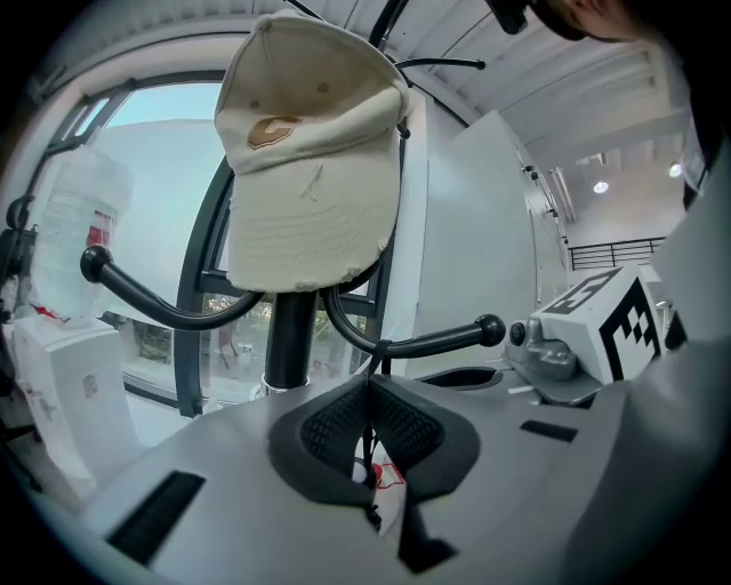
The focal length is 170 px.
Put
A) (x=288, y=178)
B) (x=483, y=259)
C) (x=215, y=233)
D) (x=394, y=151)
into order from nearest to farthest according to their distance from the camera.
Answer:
(x=288, y=178), (x=394, y=151), (x=483, y=259), (x=215, y=233)

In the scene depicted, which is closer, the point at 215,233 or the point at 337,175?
the point at 337,175

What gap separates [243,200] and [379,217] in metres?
0.09

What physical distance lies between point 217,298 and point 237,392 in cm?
48.5

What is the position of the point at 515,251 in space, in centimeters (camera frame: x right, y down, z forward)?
(38.2, -10.2, 35.0)

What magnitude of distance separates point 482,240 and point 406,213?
519 millimetres

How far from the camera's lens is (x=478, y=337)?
0.09 m

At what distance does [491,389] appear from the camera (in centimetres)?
8.3

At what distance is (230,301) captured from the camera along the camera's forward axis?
2.178 ft

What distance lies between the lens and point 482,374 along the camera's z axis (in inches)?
4.32

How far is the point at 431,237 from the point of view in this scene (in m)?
0.66

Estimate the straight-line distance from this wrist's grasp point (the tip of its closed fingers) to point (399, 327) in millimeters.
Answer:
676

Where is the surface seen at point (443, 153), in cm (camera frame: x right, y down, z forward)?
(36.3, -64.0, 62.8)

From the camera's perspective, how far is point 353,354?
97.8 cm

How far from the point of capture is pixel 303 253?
0.09 metres

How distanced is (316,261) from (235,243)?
5.7 cm

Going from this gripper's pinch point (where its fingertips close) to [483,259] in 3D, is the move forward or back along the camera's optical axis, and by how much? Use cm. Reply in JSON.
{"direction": "forward", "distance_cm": 32.6}

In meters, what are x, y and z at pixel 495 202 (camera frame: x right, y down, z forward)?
(0.386, -0.266, 0.407)

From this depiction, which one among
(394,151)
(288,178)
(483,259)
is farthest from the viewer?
(483,259)

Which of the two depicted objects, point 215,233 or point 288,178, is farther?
point 215,233

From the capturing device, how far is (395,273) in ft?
2.85

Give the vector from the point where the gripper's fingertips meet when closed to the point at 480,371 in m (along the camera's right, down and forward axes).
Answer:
(0.081, 0.009, 0.002)

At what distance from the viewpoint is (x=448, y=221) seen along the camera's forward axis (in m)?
0.58

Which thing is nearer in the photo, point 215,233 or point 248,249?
point 248,249

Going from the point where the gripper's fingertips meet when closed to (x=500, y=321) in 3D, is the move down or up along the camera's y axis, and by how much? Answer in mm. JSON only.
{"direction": "up", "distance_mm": 35}

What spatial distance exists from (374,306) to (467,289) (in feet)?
1.69

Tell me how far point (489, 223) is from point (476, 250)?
0.09m
